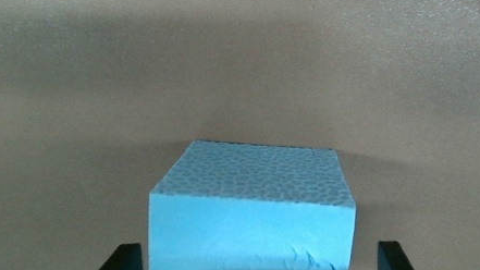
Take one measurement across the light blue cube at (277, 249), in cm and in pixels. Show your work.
Physical span ≈ 5.8 cm
Edges: (148, 249), (351, 249)
Apparent span = 351 - 148 = 203 px
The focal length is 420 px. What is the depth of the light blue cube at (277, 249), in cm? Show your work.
Depth = focal length * physical span / apparent span = 420 * 5.8 / 203 = 12.0 cm
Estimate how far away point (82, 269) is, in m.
0.186
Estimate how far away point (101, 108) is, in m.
0.173
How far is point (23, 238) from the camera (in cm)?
18.4
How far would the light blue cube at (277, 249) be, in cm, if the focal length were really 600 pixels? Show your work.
Depth = focal length * physical span / apparent span = 600 * 5.8 / 203 = 17.1 cm
